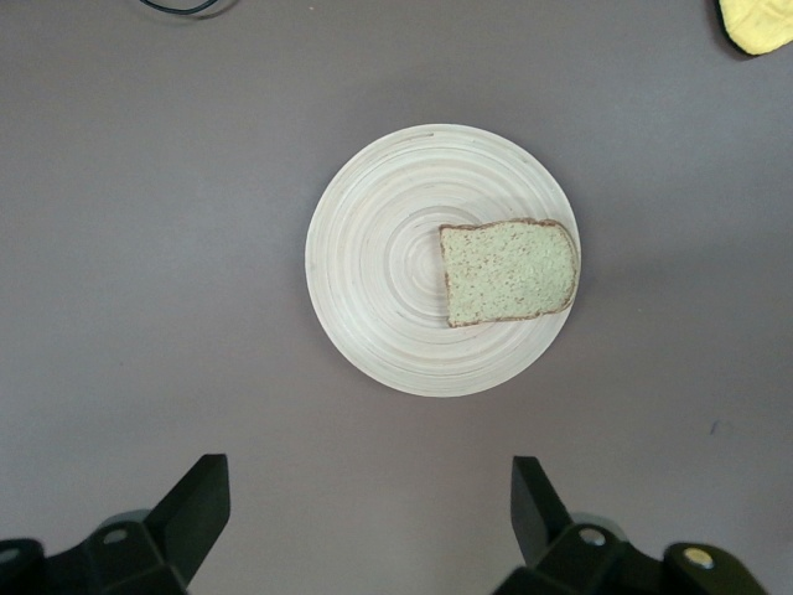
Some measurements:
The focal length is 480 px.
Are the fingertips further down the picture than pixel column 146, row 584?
No
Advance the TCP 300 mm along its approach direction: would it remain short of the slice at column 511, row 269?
Yes
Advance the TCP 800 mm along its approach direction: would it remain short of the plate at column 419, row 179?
No
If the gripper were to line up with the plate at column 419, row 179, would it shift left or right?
Right
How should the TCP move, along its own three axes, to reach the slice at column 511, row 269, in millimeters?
Right 131 mm, up 67 mm and forward 369 mm
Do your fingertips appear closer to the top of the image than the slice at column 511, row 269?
No
